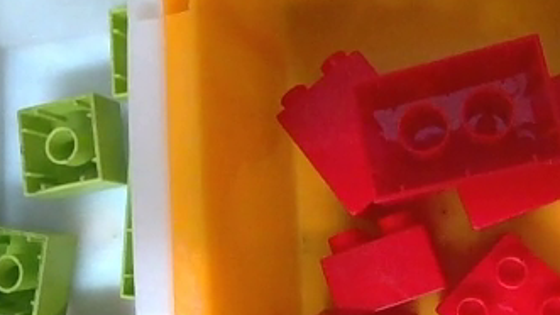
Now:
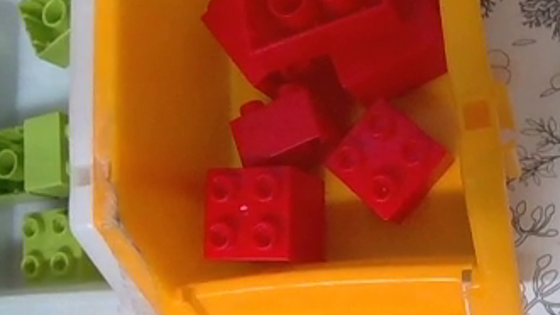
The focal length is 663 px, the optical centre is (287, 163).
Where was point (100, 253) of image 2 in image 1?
out of view
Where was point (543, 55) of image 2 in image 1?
out of view
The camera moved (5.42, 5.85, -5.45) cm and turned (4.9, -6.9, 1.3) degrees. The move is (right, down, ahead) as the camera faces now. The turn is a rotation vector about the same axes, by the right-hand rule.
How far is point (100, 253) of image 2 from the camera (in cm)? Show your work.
Match in image 1: out of view, so can't triangulate
Depth: about 21.0 cm
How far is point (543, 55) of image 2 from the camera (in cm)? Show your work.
Match in image 1: out of view, so can't triangulate
Depth: about 23.6 cm
